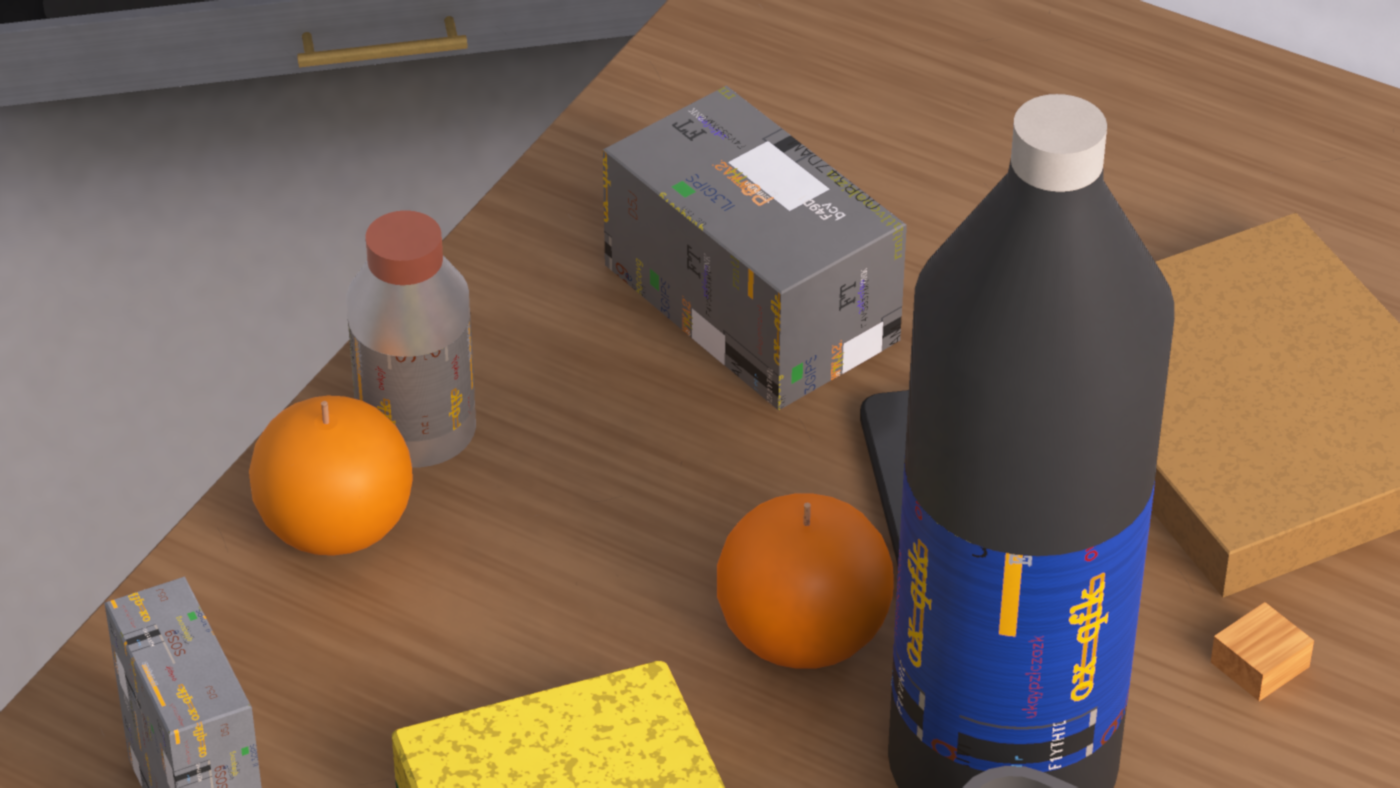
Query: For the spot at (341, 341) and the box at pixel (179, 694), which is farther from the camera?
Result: The spot at (341, 341)
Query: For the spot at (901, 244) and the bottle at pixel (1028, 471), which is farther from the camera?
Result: The spot at (901, 244)
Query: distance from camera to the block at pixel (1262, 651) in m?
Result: 1.44 m
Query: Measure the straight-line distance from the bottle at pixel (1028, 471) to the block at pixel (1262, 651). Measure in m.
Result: 0.23 m
